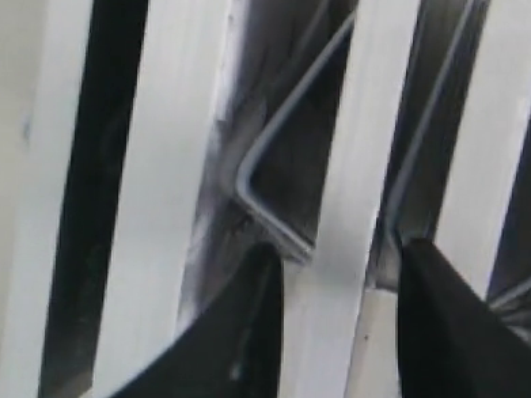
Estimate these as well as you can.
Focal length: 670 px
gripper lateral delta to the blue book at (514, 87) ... right: 3.2 centimeters
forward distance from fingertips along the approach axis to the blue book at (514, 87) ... 1.6 centimeters
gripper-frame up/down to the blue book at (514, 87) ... up: 3.3 centimeters
